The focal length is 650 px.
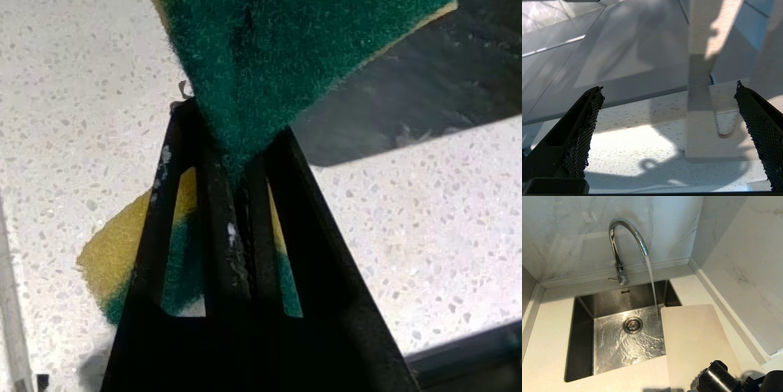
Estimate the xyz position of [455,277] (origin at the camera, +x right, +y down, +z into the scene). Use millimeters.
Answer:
(98, 41, 353)

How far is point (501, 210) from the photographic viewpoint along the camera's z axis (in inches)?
14.70

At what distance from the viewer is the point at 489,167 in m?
0.384

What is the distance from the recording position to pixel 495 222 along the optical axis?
370 mm

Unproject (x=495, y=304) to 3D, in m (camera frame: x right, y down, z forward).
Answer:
(0.116, 0.054, 0.351)

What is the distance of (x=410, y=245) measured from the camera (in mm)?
358

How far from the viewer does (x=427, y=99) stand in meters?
0.633

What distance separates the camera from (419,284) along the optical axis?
0.349m

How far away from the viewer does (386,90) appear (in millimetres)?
634

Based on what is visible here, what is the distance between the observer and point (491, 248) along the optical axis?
363 mm

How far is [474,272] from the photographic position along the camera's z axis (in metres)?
0.356

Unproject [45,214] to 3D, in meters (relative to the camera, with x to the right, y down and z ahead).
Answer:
(-0.120, 0.011, 0.348)
